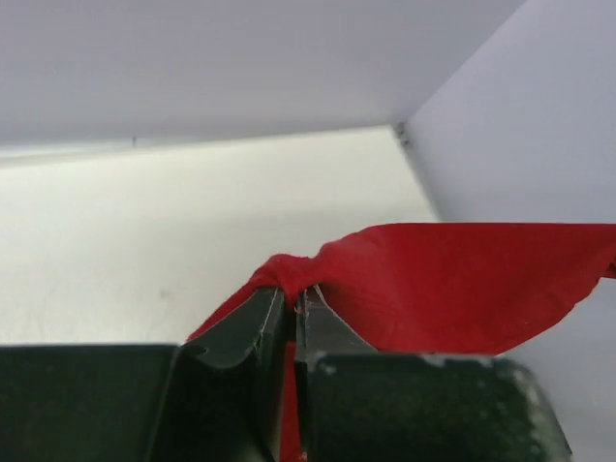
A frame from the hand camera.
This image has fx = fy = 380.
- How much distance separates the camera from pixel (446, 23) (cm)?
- About 67.1 cm
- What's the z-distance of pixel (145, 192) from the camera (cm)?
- About 63.5 cm
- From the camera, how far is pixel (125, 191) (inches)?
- About 24.5 in
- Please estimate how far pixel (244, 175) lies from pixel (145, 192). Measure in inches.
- About 7.1 in
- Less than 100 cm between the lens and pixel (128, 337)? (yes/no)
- Yes
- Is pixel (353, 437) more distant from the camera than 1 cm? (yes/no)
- Yes
